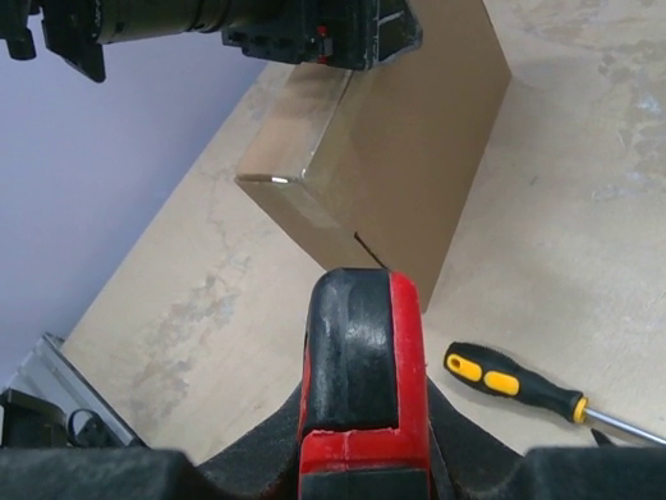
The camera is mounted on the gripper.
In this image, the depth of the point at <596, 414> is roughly 33.0 cm.
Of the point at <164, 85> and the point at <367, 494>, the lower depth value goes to the point at <367, 494>.
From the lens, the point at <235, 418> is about 49.8 cm away.
